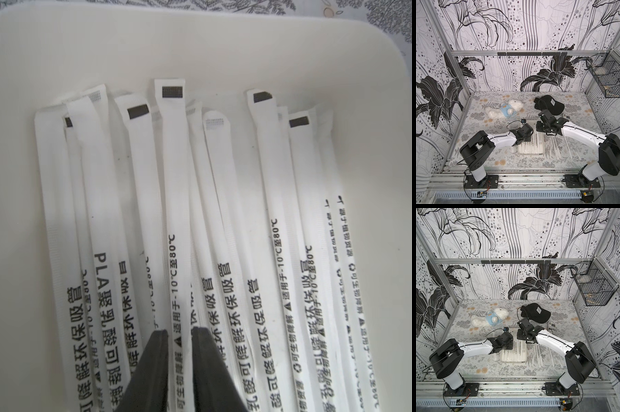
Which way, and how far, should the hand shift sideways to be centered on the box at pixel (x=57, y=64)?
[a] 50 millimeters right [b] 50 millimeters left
b
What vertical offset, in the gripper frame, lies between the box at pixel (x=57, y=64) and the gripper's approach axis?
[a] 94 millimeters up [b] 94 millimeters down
a
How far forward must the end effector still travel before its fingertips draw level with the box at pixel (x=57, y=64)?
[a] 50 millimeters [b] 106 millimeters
a
